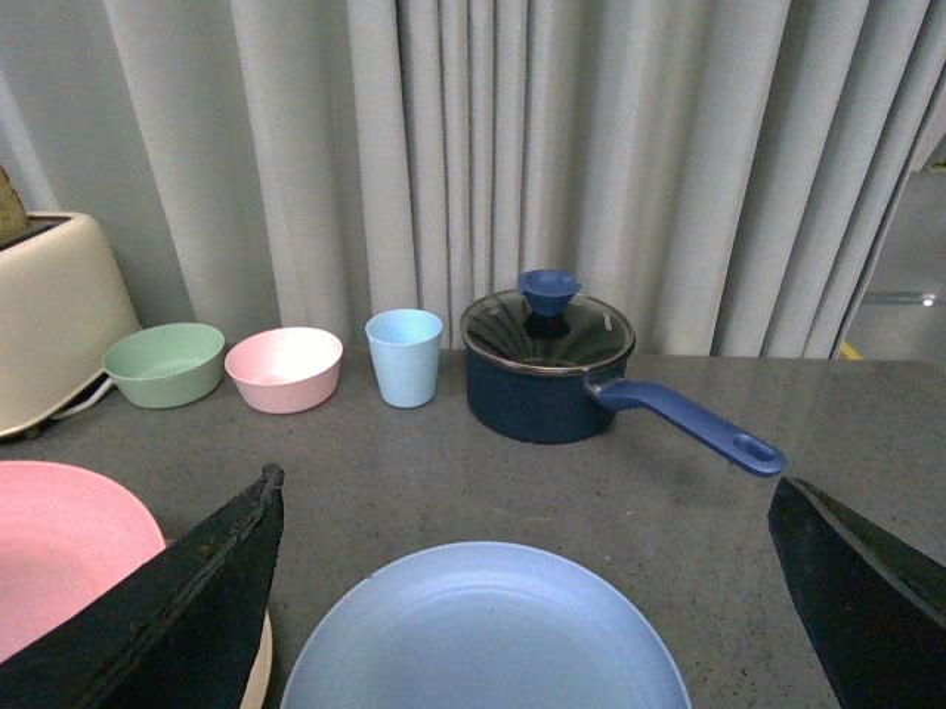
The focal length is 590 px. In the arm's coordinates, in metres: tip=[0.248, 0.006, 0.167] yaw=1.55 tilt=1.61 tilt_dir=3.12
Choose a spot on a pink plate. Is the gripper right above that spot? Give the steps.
Pink plate: pixel (59, 547)
Spot straight below the gripper: below the picture
Gap right in the picture: about -0.289 m
Gap up in the picture: about 0.207 m
Picture right, in the arm's axes = (cos(yaw), sin(yaw)) = (cos(1.55), sin(1.55)) = (0.021, 1.000)
Picture up, in the arm's axes = (-sin(yaw), cos(yaw)) = (-1.000, 0.021)
Move = gap right * picture right + gap up * picture up = -0.289 * (0.021, 1.000) + 0.207 * (-1.000, 0.021) = (-0.213, -0.285) m
Target = tip + move = (0.248, 0.006) + (-0.213, -0.285) = (0.035, -0.279) m
Length of the move = sqrt((-0.213)^2 + (-0.285)^2) = 0.356 m
Lined up (within 0.02 m)? 0.356 >= 0.02, so no
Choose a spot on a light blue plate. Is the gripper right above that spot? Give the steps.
Light blue plate: pixel (488, 635)
Spot straight below the gripper: below the picture
Gap right in the picture: about -0.006 m
Gap up in the picture: about 0.175 m
Picture right, in the arm's axes = (cos(yaw), sin(yaw)) = (cos(1.55), sin(1.55)) = (0.021, 1.000)
Picture up, in the arm's axes = (-sin(yaw), cos(yaw)) = (-1.000, 0.021)
Move = gap right * picture right + gap up * picture up = -0.006 * (0.021, 1.000) + 0.175 * (-1.000, 0.021) = (-0.175, -0.002) m
Target = tip + move = (0.248, 0.006) + (-0.175, -0.002) = (0.073, 0.004) m
Length of the move = sqrt((-0.175)^2 + (-0.002)^2) = 0.175 m
Lined up (within 0.02 m)? 0.175 >= 0.02, so no
